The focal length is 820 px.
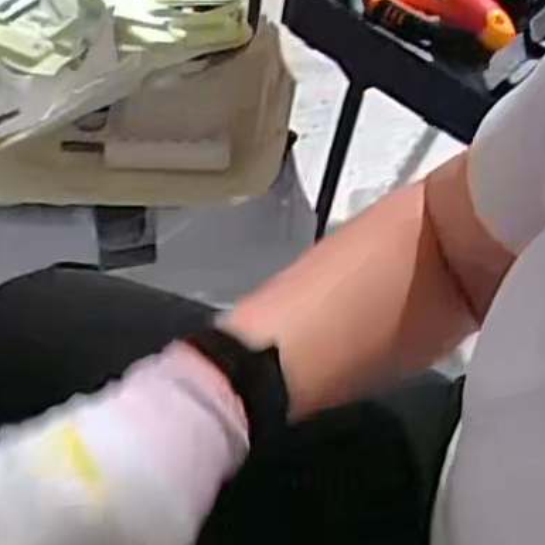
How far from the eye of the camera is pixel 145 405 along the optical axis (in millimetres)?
350

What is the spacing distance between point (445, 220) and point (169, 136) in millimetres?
708

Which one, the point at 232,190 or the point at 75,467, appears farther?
the point at 232,190

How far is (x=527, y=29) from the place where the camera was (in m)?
0.785

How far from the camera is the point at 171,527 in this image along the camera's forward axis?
32.8cm

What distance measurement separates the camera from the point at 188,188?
3.524 feet

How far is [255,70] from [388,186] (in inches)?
15.65

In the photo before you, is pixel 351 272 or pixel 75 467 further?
pixel 351 272

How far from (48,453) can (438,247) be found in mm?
228

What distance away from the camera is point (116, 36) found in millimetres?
969

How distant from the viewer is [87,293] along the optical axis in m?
0.522

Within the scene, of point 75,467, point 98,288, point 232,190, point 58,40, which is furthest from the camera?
point 232,190

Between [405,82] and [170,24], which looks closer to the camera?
[405,82]

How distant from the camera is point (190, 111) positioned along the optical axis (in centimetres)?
103.3

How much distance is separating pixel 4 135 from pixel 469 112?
0.526 m

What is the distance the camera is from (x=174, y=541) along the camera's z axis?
1.074 feet

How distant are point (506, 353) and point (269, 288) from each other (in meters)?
0.138

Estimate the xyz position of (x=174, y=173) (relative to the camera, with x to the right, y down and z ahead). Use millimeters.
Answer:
(-130, -132, 1079)

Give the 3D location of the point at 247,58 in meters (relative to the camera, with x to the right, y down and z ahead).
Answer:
(-0.033, -0.274, 1.031)

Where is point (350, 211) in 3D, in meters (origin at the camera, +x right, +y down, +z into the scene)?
(0.125, -0.098, 1.315)

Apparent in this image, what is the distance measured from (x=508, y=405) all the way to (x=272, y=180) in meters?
0.808

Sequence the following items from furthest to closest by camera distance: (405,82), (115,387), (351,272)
(405,82) > (351,272) > (115,387)

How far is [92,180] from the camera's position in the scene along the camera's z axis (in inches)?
40.77
